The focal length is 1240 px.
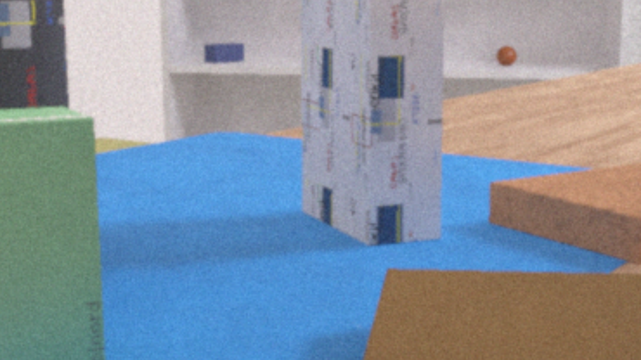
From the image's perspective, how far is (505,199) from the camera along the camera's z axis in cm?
62.5

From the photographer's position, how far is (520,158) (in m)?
0.849

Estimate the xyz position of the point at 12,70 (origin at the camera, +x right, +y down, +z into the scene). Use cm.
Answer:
(-11.0, -3.9, 46.5)

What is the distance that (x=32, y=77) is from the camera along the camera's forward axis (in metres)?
0.471

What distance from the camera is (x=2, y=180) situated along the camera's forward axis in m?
0.387

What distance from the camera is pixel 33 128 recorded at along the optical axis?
38.9cm

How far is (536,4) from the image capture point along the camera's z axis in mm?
2469

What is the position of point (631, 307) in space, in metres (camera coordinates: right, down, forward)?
(0.103, 0.042, 0.403)

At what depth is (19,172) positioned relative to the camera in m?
0.389

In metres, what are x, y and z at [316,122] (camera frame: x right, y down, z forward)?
(-0.002, -0.030, 0.640)

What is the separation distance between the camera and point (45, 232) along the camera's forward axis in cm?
39.6

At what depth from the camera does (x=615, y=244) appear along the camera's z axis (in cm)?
56.1
